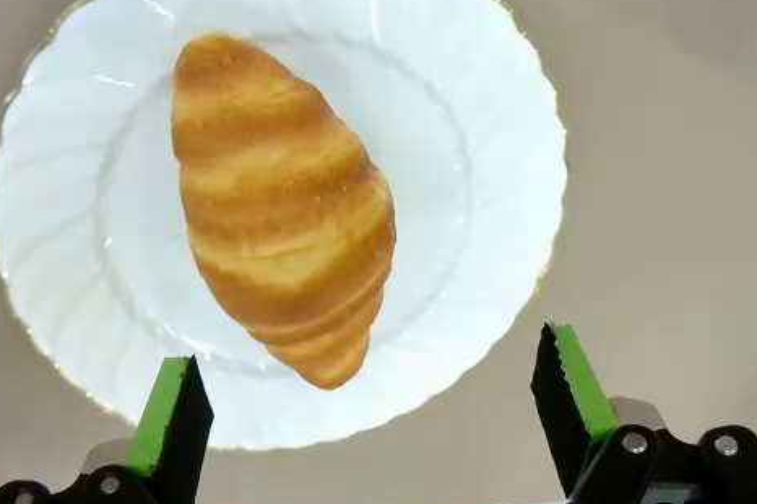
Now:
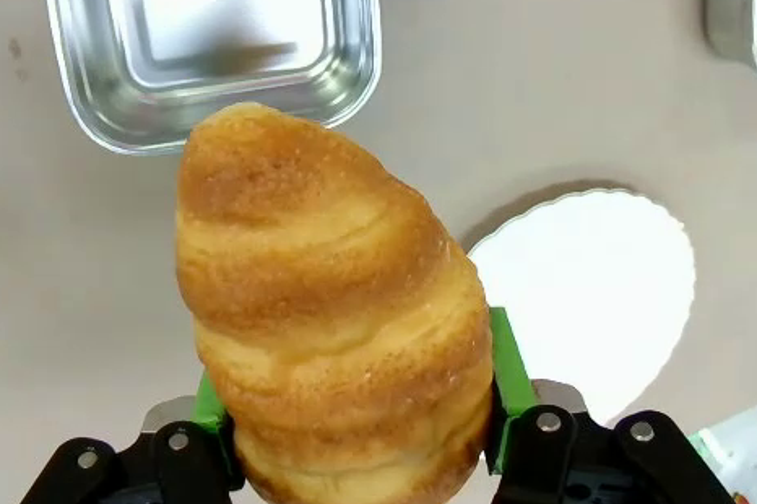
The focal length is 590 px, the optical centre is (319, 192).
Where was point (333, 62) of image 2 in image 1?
out of view
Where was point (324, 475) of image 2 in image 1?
moved
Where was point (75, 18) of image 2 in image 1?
out of view
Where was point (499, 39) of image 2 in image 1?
out of view
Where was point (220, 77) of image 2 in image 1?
out of view
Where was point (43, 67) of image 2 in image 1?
out of view
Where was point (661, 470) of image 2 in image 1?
on the gripper
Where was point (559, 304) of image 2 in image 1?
hidden
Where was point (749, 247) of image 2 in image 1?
[646, 237]
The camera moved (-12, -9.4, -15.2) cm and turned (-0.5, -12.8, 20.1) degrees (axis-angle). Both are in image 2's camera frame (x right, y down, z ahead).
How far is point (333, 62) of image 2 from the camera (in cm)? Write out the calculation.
Match in image 1: out of view, so can't triangulate
Depth by eye ≈ 26.5 cm
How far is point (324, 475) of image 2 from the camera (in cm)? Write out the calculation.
Match in image 1: it moved, so can't triangulate
Depth by eye ≈ 10.0 cm
